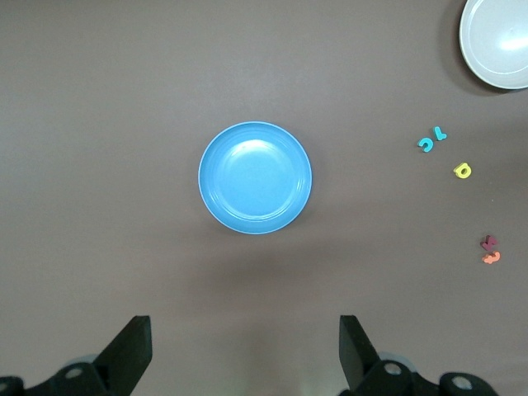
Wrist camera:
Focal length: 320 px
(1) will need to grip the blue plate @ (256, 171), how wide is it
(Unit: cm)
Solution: 20
